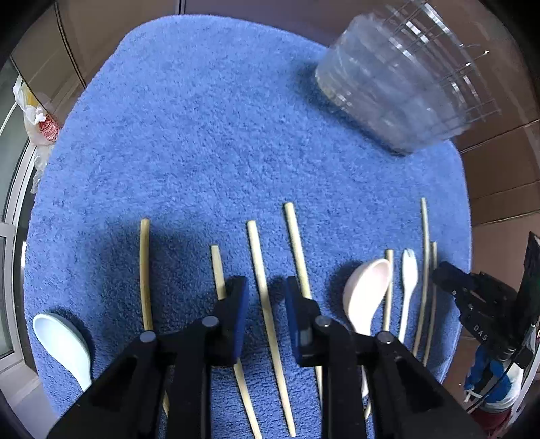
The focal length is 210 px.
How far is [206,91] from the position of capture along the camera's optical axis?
0.436 ft

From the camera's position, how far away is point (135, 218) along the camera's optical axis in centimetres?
11.0

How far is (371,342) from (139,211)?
0.142 metres

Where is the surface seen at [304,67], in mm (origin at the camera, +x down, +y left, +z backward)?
(-165, -38, -165)

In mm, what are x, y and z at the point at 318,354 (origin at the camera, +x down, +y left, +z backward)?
(48, -19, -66)

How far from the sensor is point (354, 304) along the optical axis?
0.124m

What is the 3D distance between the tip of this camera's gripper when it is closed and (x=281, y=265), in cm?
1.4

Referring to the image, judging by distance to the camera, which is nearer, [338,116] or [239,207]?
[239,207]

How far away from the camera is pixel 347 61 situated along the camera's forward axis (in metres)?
0.113

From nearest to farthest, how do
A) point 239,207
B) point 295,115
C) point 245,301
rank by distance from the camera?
point 245,301 → point 239,207 → point 295,115

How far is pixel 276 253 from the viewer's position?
0.438 ft

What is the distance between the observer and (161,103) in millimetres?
122

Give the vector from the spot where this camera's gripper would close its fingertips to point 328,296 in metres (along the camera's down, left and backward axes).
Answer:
(0.016, -0.045, -0.010)

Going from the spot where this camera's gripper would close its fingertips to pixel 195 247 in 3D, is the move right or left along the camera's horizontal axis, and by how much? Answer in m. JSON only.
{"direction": "left", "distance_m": 0.043}

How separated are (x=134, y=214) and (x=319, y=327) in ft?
0.392

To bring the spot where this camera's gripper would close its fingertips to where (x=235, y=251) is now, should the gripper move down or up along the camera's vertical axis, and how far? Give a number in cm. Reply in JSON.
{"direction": "up", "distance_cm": 2.0}

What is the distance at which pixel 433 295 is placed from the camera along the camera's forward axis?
0.593ft

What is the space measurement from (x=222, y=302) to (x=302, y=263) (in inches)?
2.45

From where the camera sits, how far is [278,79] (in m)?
0.153

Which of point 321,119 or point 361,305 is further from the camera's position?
point 321,119

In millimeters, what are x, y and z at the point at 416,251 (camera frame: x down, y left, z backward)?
(26, -157, -176)

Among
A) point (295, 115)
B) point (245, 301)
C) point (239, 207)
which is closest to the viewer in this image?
point (245, 301)

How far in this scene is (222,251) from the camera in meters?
0.124

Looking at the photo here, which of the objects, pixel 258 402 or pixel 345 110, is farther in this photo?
pixel 345 110

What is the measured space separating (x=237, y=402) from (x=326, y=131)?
0.228 meters

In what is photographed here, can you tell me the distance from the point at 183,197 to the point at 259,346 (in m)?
0.109

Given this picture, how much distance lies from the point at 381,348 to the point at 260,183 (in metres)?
0.117
